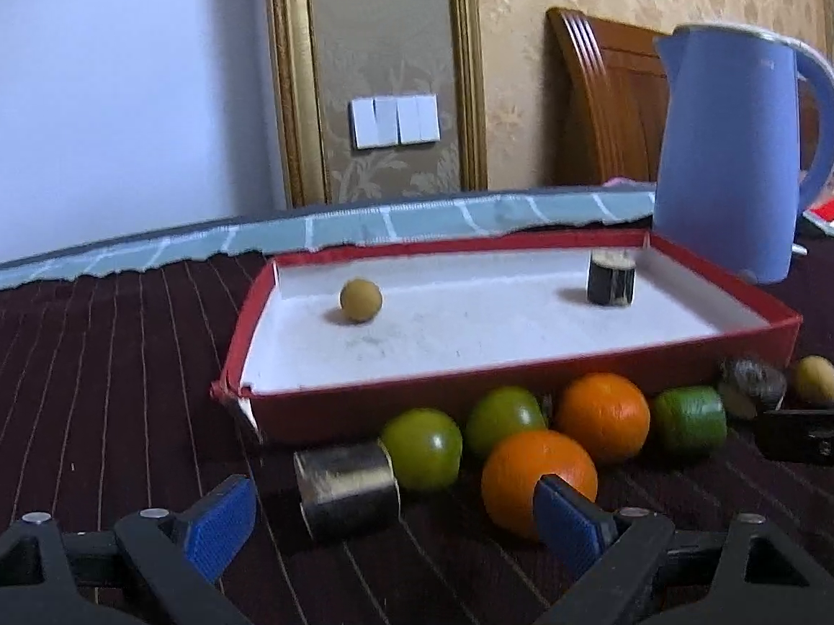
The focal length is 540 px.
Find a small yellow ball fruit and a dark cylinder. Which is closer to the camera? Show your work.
Small yellow ball fruit: pixel (361, 300), depth: about 35.0 cm
Dark cylinder: pixel (346, 487), depth: about 18.5 cm
Compare the depths: 18.5 < 35.0
Closer: dark cylinder
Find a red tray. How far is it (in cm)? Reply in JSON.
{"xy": [472, 397], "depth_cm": 23.7}
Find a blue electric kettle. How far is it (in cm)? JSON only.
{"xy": [739, 149], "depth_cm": 36.9}
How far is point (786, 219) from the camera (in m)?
0.387
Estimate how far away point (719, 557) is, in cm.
8.2
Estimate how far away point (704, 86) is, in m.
0.367
